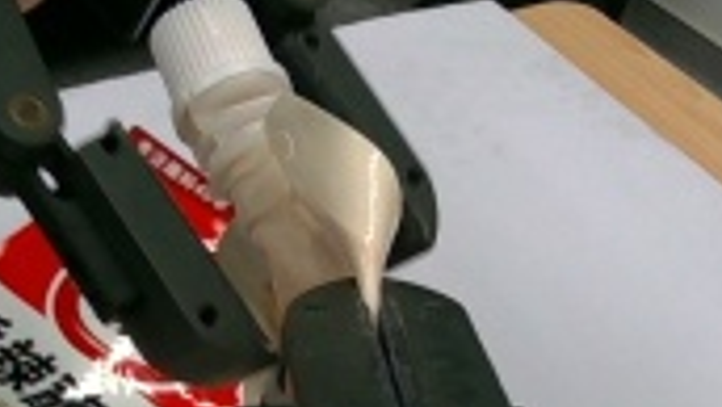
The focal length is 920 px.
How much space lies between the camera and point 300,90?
0.158 meters

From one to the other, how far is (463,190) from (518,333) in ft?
0.312

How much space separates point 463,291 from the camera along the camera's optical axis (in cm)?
40.7

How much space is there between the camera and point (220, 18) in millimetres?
131

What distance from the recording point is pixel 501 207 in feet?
1.489

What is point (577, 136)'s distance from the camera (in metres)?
0.507

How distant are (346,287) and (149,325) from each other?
0.041 meters

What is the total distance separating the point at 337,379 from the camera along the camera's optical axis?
3.30 inches

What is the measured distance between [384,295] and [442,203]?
349 millimetres

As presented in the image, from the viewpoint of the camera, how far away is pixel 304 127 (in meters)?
0.117

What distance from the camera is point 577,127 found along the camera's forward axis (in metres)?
0.511

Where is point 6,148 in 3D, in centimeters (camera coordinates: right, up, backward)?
(-4.9, 0.8, -12.4)

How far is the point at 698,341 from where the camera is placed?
1.307 ft

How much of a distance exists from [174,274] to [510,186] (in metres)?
0.356

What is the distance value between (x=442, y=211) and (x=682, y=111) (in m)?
0.201

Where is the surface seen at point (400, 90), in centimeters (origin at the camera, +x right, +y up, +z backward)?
(2.1, 6.2, -52.4)

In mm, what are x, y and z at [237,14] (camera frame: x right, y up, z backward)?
(-18, 27, -133)

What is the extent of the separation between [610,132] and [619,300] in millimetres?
129
